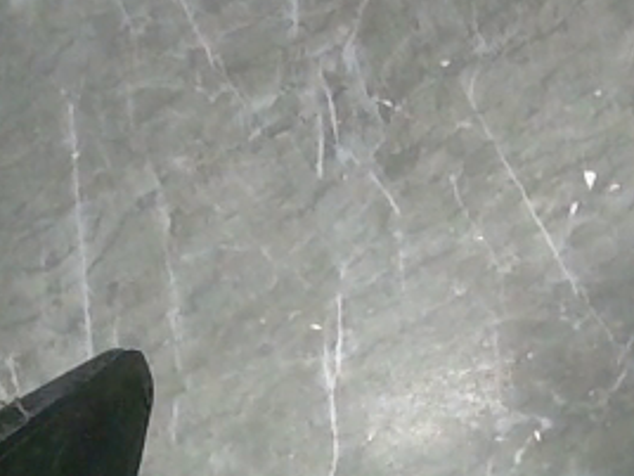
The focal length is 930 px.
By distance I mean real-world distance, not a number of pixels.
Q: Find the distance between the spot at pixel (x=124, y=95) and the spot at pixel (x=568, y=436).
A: Around 0.229 m, point to point.
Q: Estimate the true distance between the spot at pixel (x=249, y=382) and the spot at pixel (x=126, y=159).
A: I get 0.105 m.
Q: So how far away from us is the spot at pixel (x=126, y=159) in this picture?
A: Estimated at 0.379 m.
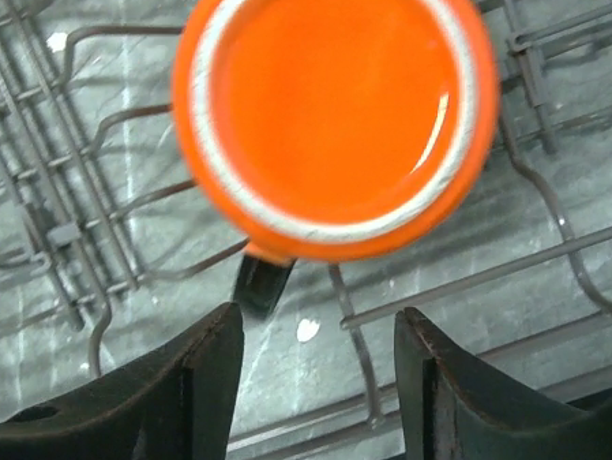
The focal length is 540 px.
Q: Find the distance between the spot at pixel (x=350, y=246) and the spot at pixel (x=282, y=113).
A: Around 0.037 m, point to point.
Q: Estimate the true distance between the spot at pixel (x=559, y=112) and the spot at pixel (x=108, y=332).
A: I get 0.220 m.
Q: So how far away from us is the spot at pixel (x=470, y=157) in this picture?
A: Estimated at 0.126 m.
